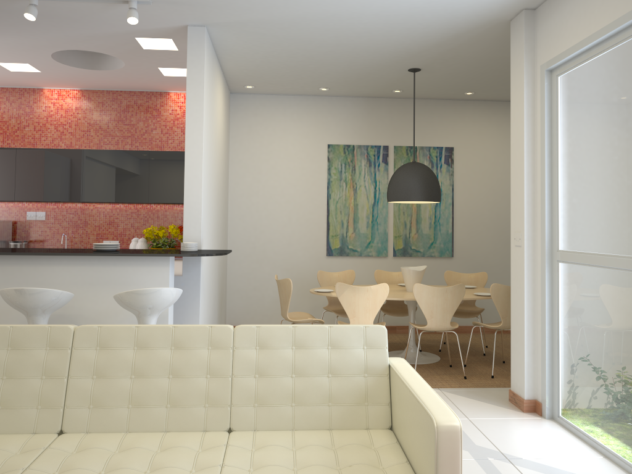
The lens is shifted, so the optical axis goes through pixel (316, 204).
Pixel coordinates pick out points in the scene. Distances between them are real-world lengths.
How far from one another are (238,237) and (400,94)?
2888mm

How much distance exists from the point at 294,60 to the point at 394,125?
6.97 ft

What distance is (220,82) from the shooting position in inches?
240

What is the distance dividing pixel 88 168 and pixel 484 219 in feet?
17.2

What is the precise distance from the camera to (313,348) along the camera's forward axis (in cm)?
275

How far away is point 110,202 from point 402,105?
406 centimetres

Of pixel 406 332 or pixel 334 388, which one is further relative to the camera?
pixel 406 332

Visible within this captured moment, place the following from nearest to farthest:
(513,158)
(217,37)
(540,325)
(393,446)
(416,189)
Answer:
1. (393,446)
2. (540,325)
3. (513,158)
4. (217,37)
5. (416,189)

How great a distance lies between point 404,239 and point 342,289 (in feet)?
7.94

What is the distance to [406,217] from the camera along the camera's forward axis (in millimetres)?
7401

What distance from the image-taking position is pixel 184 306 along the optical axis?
4739 mm

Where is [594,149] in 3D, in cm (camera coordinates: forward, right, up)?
(365, 186, 37)

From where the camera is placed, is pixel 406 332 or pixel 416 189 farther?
pixel 406 332

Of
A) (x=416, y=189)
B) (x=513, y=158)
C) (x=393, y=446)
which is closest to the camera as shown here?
(x=393, y=446)

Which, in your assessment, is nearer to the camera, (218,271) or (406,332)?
(218,271)

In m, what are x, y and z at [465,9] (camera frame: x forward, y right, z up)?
(4.42, 1.21, 1.58)

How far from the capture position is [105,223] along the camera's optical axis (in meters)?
7.15

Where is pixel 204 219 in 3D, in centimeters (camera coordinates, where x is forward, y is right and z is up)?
(496, -101, -13)

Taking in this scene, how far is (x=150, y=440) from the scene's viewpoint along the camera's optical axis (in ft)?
8.16

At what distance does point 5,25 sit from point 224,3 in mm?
2138

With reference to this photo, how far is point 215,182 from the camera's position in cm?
572

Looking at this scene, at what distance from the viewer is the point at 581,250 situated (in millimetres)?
3780

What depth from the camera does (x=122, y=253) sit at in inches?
159
